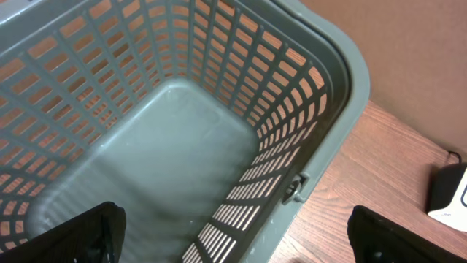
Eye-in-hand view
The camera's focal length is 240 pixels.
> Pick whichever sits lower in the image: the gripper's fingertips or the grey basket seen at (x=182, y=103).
the gripper's fingertips
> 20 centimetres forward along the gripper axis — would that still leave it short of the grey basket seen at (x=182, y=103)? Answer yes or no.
yes
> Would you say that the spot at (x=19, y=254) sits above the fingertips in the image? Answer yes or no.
no
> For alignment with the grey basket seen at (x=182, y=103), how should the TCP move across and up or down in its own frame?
left by 10.2 centimetres and down by 8.4 centimetres
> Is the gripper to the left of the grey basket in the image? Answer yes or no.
no
